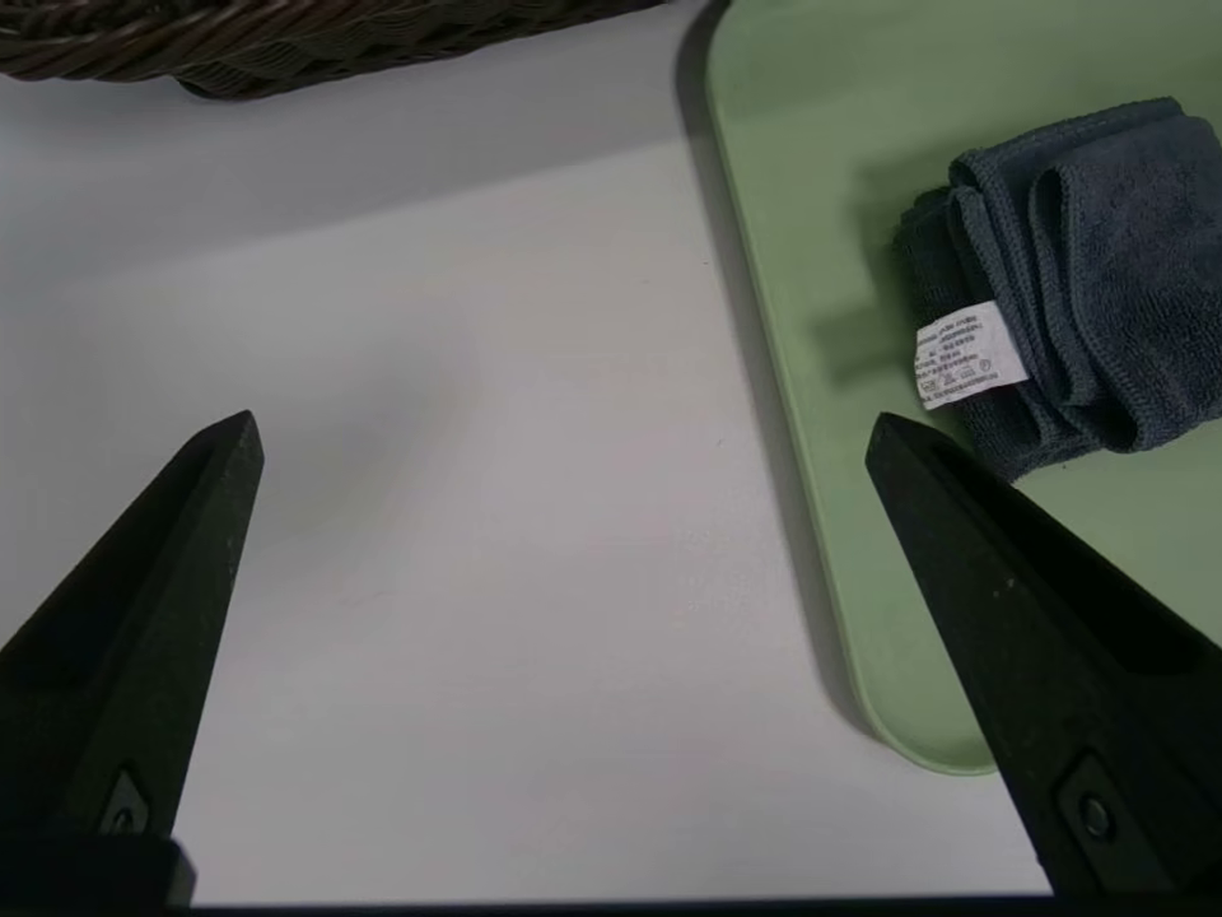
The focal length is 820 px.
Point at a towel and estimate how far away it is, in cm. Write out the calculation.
Location: (1116, 274)
Edges: (1031, 132), (1138, 451)
Apparent size = sqrt((1138 - 1031)^2 + (451 - 132)^2) = 336 px
True size: about 9.7 cm
Distance = focal length * true size / apparent size = 820 * 9.7 / 336 = 23.7 cm
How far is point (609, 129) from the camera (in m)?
0.284
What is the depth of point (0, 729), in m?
0.069
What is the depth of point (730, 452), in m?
0.276
